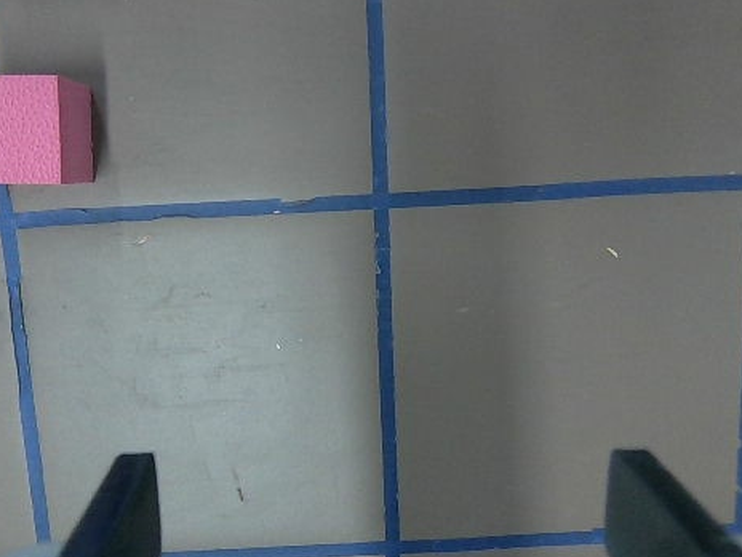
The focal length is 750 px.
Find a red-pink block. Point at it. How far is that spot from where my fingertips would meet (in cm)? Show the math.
Where the fingertips would meet: pixel (381, 466), depth: about 15.9 cm
Red-pink block: pixel (21, 127), depth: about 40.9 cm
Forward = object depth - fingertip depth = 40.9 - 15.9 = 25.0 cm
Right of the fingertips: about -17.9 cm
Down from the fingertips: about -12.5 cm
Distance = sqrt(forward^2 + right^2 + down^2) = sqrt(25.0^2 + (-17.9)^2 + (-12.5)^2) = 33.2 cm
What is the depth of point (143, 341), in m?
0.491
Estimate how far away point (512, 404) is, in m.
0.497
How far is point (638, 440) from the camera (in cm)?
50.1
